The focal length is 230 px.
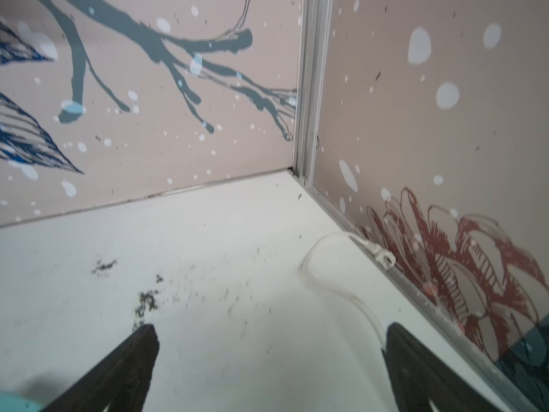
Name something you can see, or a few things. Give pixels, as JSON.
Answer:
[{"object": "thin white cable", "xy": [353, 296]}]

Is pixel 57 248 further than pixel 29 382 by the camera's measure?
Yes

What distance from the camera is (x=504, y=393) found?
247 mm

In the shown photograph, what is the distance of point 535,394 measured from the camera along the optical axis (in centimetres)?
23.1

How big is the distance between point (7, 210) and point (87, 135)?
7.11 inches

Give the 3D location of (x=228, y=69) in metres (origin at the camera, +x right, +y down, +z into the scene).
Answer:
(-0.082, -0.229, 0.409)

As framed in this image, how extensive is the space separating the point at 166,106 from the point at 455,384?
0.464 metres

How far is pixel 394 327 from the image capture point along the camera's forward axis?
9.1 cm

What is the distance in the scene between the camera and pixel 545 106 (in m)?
0.175

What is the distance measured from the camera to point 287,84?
459 millimetres

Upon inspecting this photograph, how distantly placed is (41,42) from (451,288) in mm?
615

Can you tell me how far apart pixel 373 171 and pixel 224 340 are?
29.7 centimetres

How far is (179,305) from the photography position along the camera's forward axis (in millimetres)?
260

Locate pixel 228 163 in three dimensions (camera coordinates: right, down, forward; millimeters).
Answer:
(-101, -85, 498)

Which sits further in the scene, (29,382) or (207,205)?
(207,205)

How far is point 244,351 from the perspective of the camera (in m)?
0.226

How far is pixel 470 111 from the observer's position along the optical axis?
22.0 cm

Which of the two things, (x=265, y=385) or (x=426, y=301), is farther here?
(x=426, y=301)
